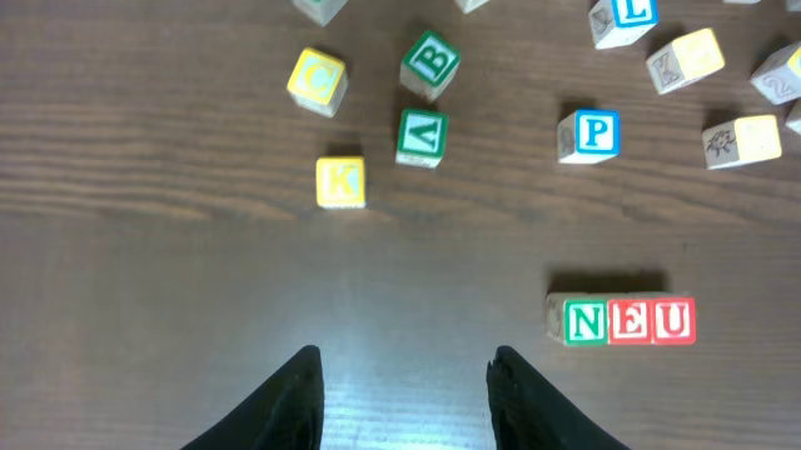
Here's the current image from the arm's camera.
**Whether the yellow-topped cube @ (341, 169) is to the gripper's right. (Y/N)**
N.

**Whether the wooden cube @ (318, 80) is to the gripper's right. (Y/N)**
N.

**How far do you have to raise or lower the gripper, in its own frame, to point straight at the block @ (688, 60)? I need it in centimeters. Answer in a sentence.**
The up/down move of the end effector in its own frame that lines it up with the block @ (688, 60) is 5 centimeters up.

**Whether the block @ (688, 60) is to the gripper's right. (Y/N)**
Y.

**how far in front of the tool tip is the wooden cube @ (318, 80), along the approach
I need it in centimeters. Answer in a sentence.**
In the pointing direction, the distance still to close between the jaws and the wooden cube @ (318, 80) is 21 centimeters.

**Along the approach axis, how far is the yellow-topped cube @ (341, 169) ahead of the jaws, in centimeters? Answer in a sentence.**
Projected onto the approach axis, the distance from the fingertips to the yellow-topped cube @ (341, 169) comes to 18 centimeters.

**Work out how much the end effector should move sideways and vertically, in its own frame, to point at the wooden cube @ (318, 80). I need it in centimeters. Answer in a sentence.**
In the gripper frame, pointing the fingers straight at the wooden cube @ (318, 80) calls for a shift of 6 centimeters to the left and 4 centimeters up.

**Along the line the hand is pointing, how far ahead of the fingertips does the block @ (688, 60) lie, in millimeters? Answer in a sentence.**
The approach-axis offset between the TCP and the block @ (688, 60) is 229 millimeters.

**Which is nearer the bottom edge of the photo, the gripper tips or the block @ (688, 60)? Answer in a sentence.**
The gripper tips are nearer the bottom of the photo than the block @ (688, 60).

